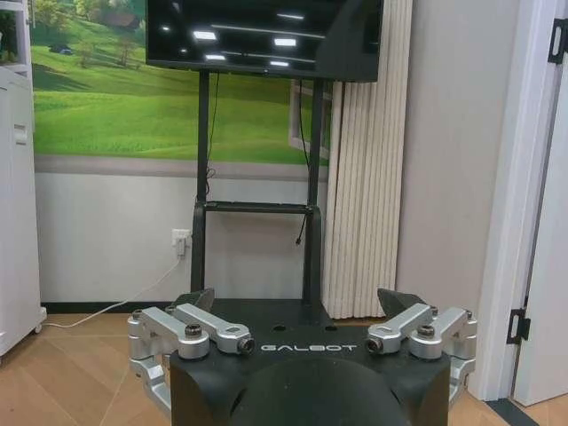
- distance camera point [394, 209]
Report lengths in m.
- 1.715 meters.
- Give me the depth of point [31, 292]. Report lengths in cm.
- The camera is 139.2 centimeters from point [31, 292].
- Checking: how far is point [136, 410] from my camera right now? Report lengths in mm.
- Roughly 1074 millimeters.
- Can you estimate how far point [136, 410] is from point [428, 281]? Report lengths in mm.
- About 1234 millimeters apart.
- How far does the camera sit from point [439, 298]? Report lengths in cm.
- Close to 144.0 centimeters.
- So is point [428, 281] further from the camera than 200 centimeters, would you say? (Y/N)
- N
